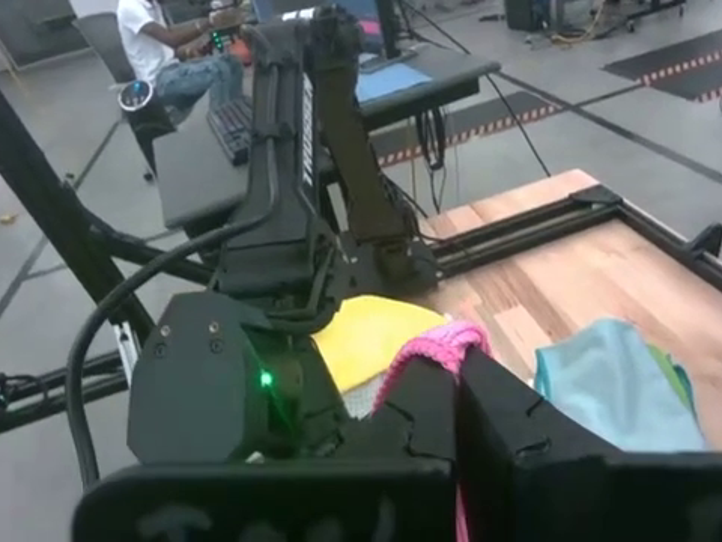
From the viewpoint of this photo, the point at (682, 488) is 0.1 ft away.
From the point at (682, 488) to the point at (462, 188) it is 8.9 ft.
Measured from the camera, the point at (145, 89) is 5.4 ft away.
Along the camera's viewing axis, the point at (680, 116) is 9.1 ft out.
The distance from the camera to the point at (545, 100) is 11.2 ft.
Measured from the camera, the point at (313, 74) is 1.2 ft away.
